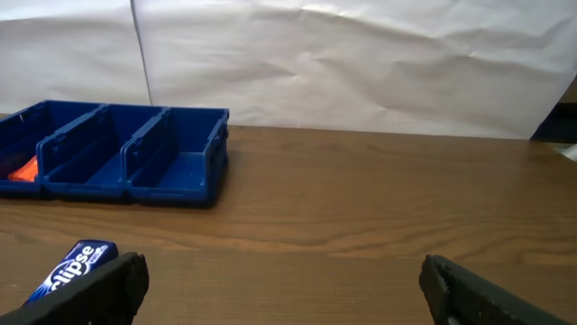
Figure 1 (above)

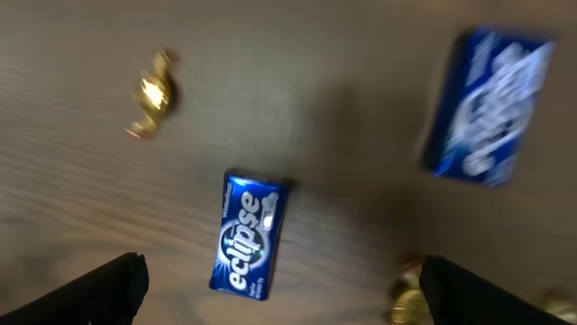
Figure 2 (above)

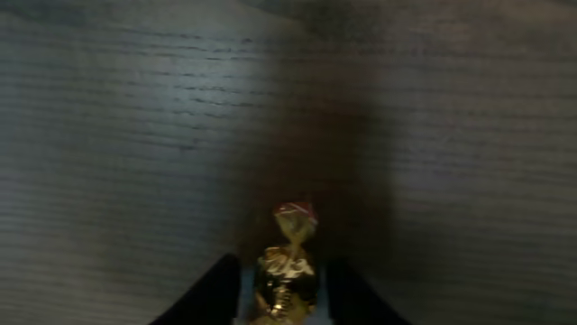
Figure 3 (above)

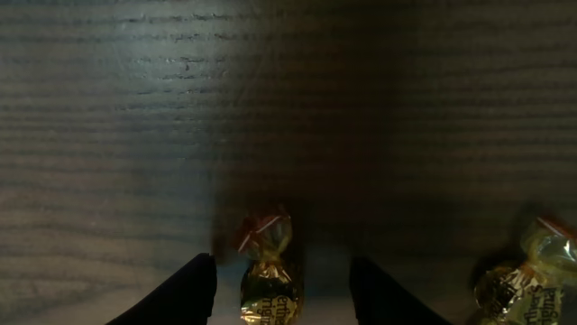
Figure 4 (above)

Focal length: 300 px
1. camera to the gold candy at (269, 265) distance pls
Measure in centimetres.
~8.8 cm
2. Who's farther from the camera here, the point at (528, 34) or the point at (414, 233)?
the point at (414, 233)
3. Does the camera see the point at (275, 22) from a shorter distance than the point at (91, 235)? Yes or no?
yes
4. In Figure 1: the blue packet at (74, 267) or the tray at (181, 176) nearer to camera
the blue packet
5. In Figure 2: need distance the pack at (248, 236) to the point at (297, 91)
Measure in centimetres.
~11.5 cm
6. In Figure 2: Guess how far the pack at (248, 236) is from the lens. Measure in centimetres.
~22.1 cm
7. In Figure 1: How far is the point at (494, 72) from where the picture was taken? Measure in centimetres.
~53.8 cm
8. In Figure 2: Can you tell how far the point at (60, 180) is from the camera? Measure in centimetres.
~26.7 cm
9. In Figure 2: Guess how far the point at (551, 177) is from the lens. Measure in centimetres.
~20.1 cm
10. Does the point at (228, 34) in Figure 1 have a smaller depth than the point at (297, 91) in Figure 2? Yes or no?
no
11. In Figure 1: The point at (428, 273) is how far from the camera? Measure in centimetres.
~9.3 cm
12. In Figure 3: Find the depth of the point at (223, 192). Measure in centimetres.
~10.1 cm
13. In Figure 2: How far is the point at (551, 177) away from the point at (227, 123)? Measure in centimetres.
~23.8 cm
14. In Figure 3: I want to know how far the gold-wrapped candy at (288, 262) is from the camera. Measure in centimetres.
~9.6 cm
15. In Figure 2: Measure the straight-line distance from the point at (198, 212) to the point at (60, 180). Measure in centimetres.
~13.8 cm
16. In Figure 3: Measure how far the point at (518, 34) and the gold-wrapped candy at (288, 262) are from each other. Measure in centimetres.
~9.7 cm
